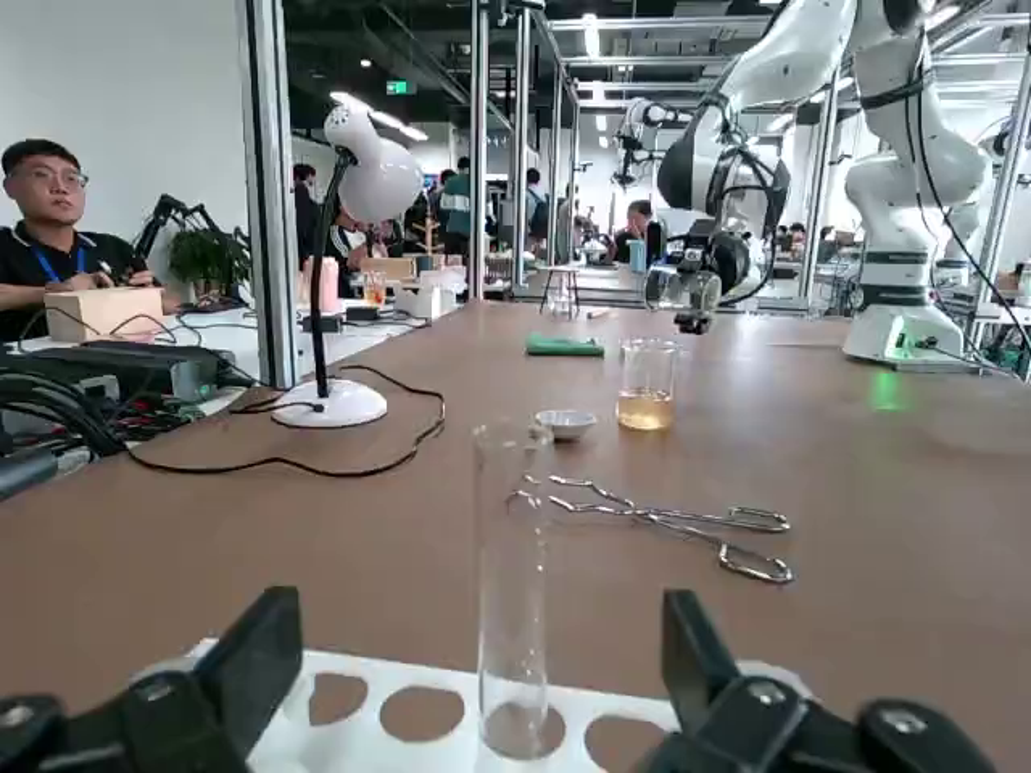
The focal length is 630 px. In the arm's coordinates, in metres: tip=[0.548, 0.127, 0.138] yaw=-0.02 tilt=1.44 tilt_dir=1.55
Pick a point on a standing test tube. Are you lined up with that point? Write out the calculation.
Standing test tube: pixel (511, 582)
Spot straight below the gripper: (485, 598)
Error right in the picture ≈ 0.006 m
Error up in the picture ≈ -0.003 m
Picture right, in the arm's axes = (cos(yaw), sin(yaw)) = (cos(-0.02), sin(-0.02)) = (1.000, -0.020)
Picture up, in the arm's axes = (-sin(yaw), cos(yaw)) = (0.020, 1.000)
Move = error right × picture right + error up × picture up = 0.006 × (1.000, -0.020) + (-0.003) × (0.020, 1.000) = (0.006, -0.003) m
New position = tip + move = (0.548, 0.127) + (0.006, -0.003) = (0.554, 0.124) m
Distance to move = √(0.006² + (-0.003)²) = 0.007 m
Lined up (within 0.02 m)? 0.007 < 0.02, so yes
